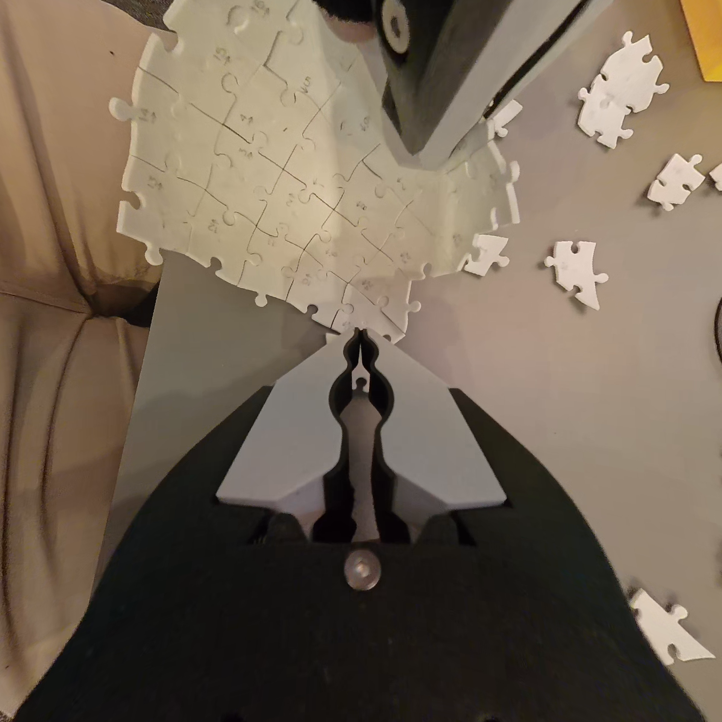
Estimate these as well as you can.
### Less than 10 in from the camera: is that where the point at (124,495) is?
yes

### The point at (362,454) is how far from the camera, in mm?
149 mm

